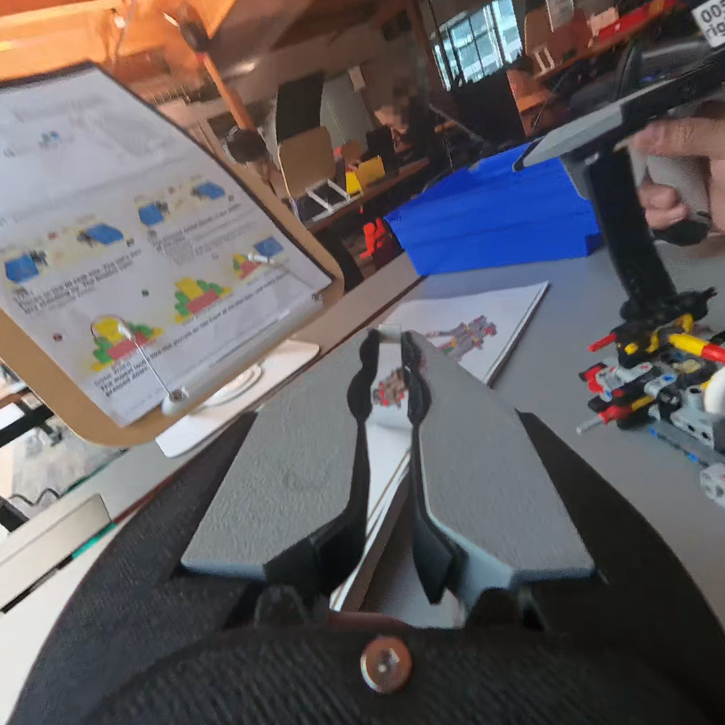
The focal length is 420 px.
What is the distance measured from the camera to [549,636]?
50mm

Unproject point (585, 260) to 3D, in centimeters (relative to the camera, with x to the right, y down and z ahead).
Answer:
(24.3, -11.0, 43.8)

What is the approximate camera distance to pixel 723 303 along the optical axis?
0.281 m

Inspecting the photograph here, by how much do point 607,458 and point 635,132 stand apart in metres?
0.221

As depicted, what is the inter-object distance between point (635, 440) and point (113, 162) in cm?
58.5

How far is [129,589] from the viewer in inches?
2.48

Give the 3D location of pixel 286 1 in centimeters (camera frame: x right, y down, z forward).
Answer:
(-85.4, -415.8, 500.7)

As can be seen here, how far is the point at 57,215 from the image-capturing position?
451 mm

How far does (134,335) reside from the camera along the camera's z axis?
0.427 m

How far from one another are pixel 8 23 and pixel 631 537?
248.26 inches

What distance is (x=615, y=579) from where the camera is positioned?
59 millimetres

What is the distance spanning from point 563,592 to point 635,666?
0.037 feet

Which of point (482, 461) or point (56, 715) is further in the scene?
point (482, 461)

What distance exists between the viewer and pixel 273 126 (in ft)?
5.877

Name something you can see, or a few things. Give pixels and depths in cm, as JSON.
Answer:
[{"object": "document stand", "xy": [83, 225], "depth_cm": 45.4}, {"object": "blue bin", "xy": [486, 209], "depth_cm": 48.9}, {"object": "grey table", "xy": [594, 306], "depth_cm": 35.3}]

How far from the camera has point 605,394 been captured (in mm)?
245
